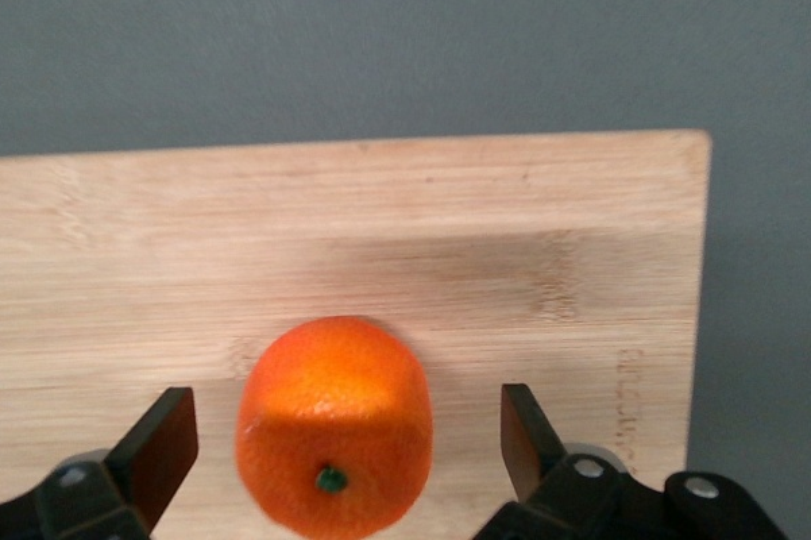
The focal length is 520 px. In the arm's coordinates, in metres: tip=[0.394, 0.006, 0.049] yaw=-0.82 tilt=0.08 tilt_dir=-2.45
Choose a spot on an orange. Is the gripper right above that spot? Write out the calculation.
Orange: at (335, 419)
Where the gripper would land: (350, 419)
Error right in the picture ≈ -0.004 m
Error up in the picture ≈ 0.005 m
Picture right, in the arm's axes = (cos(yaw), sin(yaw)) = (cos(-0.82), sin(-0.82)) = (0.682, -0.731)
Picture up, in the arm's axes = (-sin(yaw), cos(yaw)) = (0.731, 0.682)
Move = error right * picture right + error up * picture up = -0.004 * (0.682, -0.731) + 0.005 * (0.731, 0.682) = (0.001, 0.006) m
Target = tip + move = (0.394, 0.006) + (0.001, 0.006) = (0.395, 0.012) m
Length of the move = sqrt(0.001^2 + 0.006^2) = 0.006 m
Lined up (within 0.02 m)? 0.006 < 0.02, so yes
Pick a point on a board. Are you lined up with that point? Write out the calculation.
Board: at (533, 259)
Where the gripper would land: (350, 419)
Error right in the picture ≈ 0.069 m
Error up in the picture ≈ 0.040 m
Picture right, in the arm's axes = (cos(yaw), sin(yaw)) = (cos(-0.82), sin(-0.82)) = (0.682, -0.731)
Picture up, in the arm's axes = (-sin(yaw), cos(yaw)) = (0.731, 0.682)
Move = error right * picture right + error up * picture up = 0.069 * (0.682, -0.731) + 0.040 * (0.731, 0.682) = (0.076, -0.023) m
Target = tip + move = (0.394, 0.006) + (0.076, -0.023) = (0.470, -0.017) m
Length of the move = sqrt(0.076^2 + (-0.023)^2) = 0.079 m
Lined up (within 0.02 m)? 0.079 >= 0.02, so no
